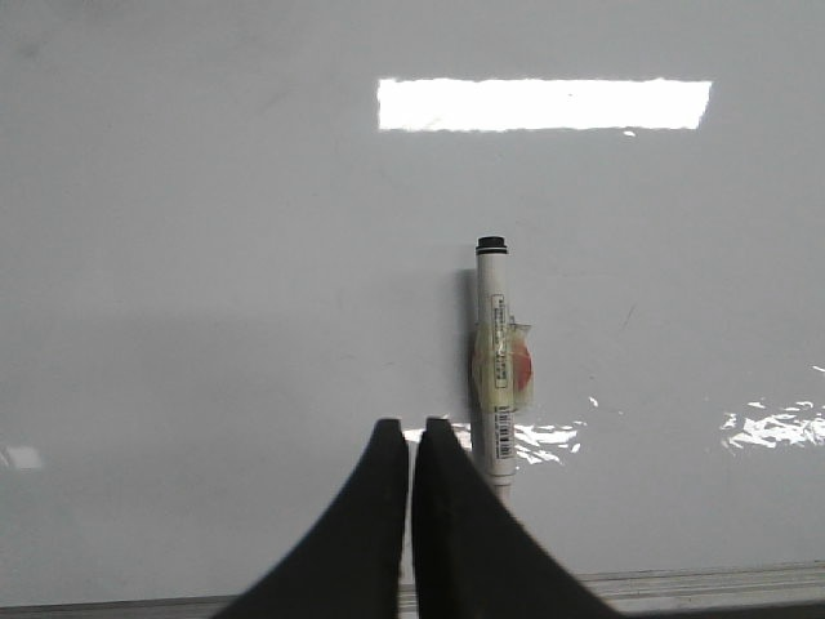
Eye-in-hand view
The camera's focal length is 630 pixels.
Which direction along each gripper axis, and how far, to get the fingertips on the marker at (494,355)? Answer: 41 millimetres right / 66 millimetres down / 174 millimetres forward.
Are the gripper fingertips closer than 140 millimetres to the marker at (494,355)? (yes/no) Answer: No.
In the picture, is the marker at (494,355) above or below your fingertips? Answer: Above.
